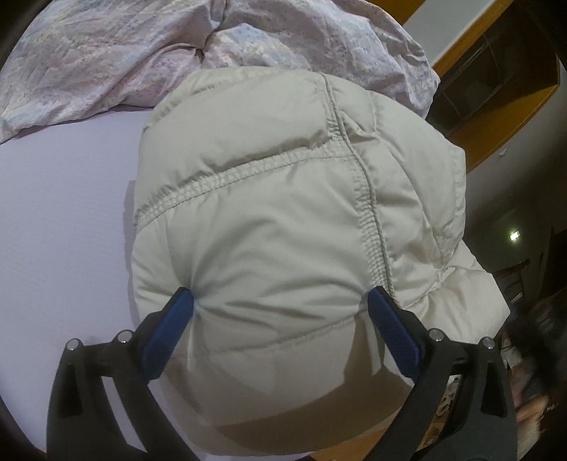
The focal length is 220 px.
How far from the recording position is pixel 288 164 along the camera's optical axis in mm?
106

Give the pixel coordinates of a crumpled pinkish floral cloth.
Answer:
(177, 53)

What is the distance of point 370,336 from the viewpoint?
0.102 metres

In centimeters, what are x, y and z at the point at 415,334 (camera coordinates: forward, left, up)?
(6.7, -5.2, -4.0)

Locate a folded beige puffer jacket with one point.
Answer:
[284,199]

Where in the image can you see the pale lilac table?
(60,213)

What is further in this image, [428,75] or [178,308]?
[428,75]

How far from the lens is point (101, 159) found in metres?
0.183

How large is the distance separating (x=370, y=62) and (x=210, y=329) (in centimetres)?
46.2

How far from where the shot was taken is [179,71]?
0.819 feet

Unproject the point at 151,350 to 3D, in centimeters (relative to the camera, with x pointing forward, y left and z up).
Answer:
(6.1, 4.8, -4.4)

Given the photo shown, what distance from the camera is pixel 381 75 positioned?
12.24 inches

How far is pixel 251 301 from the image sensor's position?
0.098 meters

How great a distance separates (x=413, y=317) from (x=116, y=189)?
0.268 metres

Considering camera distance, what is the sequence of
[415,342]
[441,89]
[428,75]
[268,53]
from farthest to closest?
[441,89] > [428,75] > [268,53] > [415,342]

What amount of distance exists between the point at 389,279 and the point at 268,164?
9.1cm

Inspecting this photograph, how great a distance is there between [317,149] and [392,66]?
40.1 cm

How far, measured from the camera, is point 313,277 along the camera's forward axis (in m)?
0.100

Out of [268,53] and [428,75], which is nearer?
[268,53]

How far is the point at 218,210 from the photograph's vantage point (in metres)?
0.100
